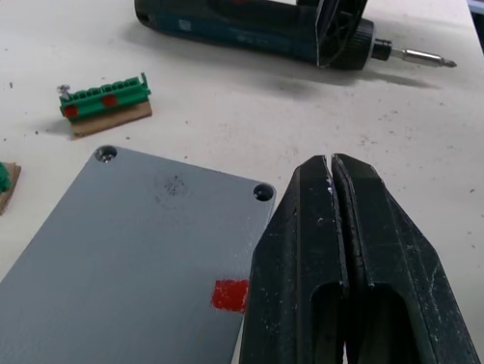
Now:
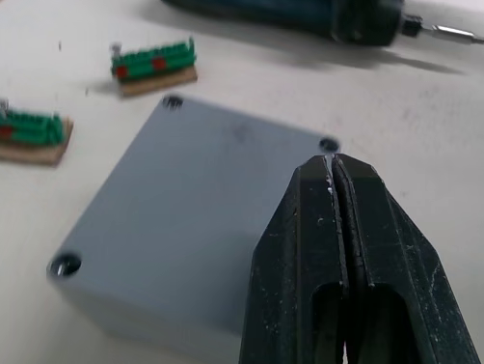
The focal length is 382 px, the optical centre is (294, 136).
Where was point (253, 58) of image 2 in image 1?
[210, 89]
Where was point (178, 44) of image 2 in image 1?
[131, 80]
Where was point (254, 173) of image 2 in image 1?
[184, 228]
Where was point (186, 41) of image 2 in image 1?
[139, 76]
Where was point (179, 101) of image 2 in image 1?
[113, 154]
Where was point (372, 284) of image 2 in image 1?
on the gripper
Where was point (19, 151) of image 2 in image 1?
out of view
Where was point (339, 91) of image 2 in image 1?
[297, 120]
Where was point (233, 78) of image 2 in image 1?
[189, 111]
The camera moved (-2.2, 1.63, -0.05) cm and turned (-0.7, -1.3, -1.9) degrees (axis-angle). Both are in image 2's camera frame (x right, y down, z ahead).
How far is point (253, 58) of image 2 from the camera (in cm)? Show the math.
Match in image 1: (210, 89)
Lens distortion: small
Corrected for the turn = (210, 89) rotated by (0.7, 1.3, 1.9) degrees = (221, 82)
Parallax in x = 221 - 253 = -32 px
Pixels from centre = 221 - 294 = -73 px
Depth = (focal length × move right - pixels from centre × move ahead) / parallax = (382 × (-2.2) - (-73) × (-0.05)) / (-32) = (-840.4 - 3.65) / (-32) = -844.05 / (-32) = 26.4 cm
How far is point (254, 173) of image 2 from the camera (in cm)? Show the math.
Match in image 1: (184, 228)
Lens distortion: small
Corrected for the turn = (184, 228) rotated by (0.7, 1.3, 1.9) degrees = (191, 219)
Parallax in x = 191 - 254 = -63 px
Pixels from centre = 191 - 294 = -103 px
Depth = (focal length × move right - pixels from centre × move ahead) / parallax = (382 × (-2.2) - (-103) × (-0.05)) / (-63) = (-840.4 - 5.15) / (-63) = -845.55 / (-63) = 13.4 cm
